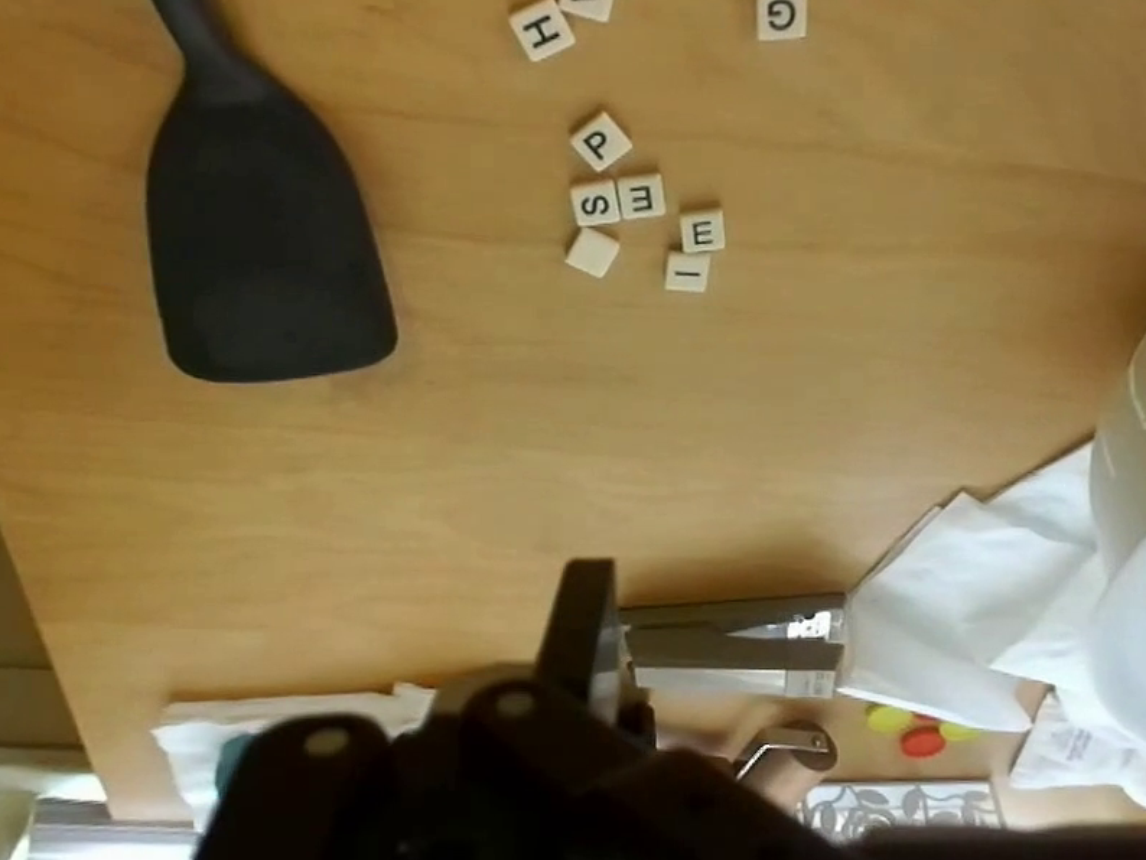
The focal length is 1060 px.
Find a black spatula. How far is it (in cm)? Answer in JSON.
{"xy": [269, 246], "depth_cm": 42.2}
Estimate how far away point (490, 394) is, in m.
0.524
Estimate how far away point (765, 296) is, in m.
0.495
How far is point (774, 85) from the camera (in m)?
0.423
